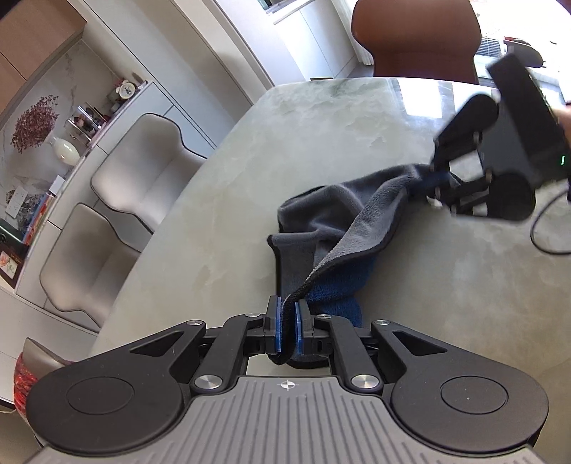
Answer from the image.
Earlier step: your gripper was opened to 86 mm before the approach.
**Question:** Would the pale marble table at column 250, row 171 be more than 1.2 metres from the camera in this shot? Format: JSON
**Answer:** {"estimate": false}

**Question:** The vase at column 64, row 150 and the brown chair at column 414, row 39: which of them is farther from the lens? Format: JSON
**Answer:** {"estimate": "vase"}

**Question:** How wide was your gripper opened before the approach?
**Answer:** 86 mm

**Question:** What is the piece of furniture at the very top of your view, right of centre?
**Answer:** It is a brown chair.

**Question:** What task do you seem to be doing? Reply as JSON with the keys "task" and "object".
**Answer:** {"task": "handling or arranging fabric on a table", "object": "dark grey and blue cloth"}

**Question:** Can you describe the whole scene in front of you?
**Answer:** A crumpled dark grey and blue piece of fabric lies on a pale tabletop, with your black gripper at the bottom of the view and a black hand-like shape with grey tips reaching in from the right. Light-coloured chairs stand along the left side and a brown chair is at the top. A counter with various items is in the upper left.

